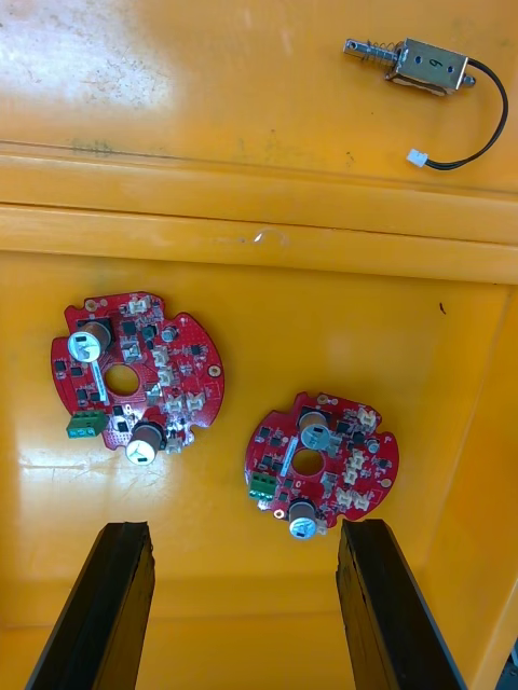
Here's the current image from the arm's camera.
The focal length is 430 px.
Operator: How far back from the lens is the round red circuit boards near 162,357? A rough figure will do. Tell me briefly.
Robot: About 21 cm from the camera.
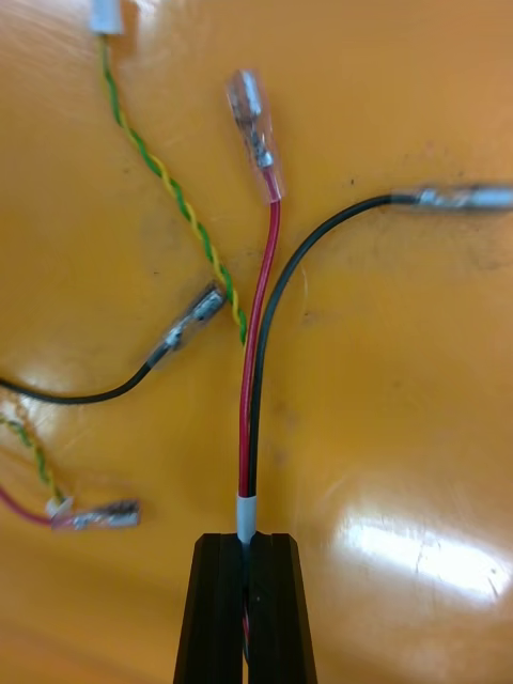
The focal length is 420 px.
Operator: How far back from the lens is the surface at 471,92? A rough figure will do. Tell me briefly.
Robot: About 8 cm from the camera.
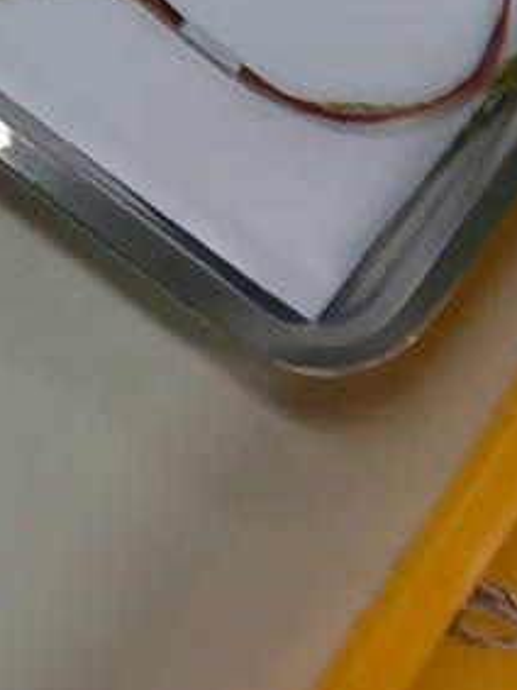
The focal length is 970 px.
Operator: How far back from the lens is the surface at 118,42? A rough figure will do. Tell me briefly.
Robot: About 31 cm from the camera.
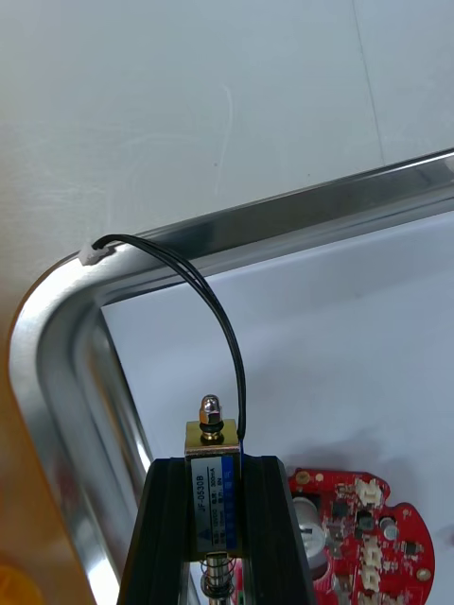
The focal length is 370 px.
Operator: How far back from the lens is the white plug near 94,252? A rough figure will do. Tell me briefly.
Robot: About 11 cm from the camera.
